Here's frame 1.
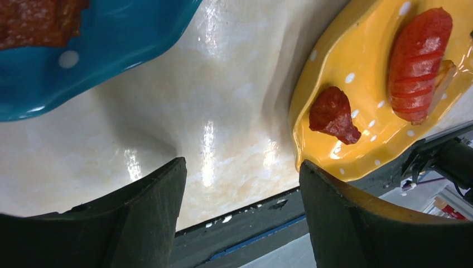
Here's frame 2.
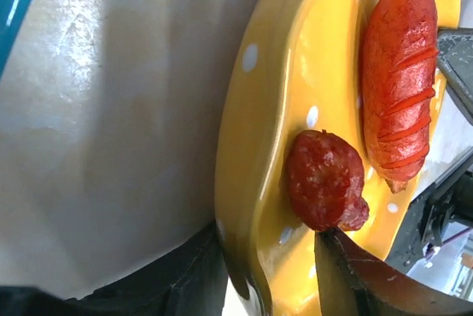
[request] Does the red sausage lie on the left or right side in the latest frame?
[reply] Right
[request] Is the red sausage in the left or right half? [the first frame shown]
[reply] Right
